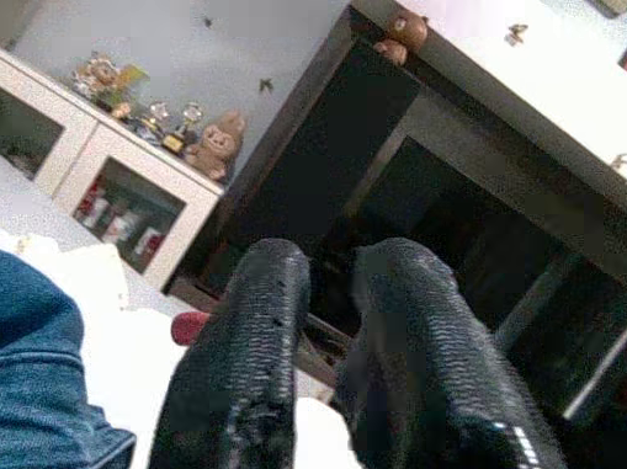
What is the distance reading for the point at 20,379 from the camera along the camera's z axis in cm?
15.4

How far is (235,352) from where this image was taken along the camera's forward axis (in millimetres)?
63

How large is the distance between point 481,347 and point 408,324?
0.010 meters

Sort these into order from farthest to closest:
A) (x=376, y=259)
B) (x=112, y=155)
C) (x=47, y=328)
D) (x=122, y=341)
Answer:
(x=112, y=155) → (x=122, y=341) → (x=47, y=328) → (x=376, y=259)

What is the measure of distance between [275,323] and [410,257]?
2.8cm

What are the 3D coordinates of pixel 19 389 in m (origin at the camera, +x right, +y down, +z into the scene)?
(-0.092, 0.049, 0.153)

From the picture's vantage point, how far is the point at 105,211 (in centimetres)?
139.2

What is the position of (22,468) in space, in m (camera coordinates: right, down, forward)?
(-0.087, 0.070, 0.147)

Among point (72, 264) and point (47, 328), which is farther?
point (72, 264)

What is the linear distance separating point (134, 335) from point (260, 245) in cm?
51.7

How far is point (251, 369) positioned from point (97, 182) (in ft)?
4.703

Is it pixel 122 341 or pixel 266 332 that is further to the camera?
pixel 122 341

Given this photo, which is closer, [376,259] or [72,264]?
[376,259]

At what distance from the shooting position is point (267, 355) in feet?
0.207

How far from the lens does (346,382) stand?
8.3cm

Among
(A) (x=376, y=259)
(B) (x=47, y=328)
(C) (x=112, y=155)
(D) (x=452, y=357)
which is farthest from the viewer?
(C) (x=112, y=155)

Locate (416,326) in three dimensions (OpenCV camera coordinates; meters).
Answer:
(0.014, 0.013, 0.070)

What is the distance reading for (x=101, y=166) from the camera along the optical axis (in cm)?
130.4

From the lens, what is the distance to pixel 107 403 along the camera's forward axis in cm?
42.5

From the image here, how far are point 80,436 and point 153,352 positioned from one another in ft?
1.336

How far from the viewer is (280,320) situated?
0.228ft

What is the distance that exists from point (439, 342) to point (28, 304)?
157mm

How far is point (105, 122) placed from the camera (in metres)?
1.262
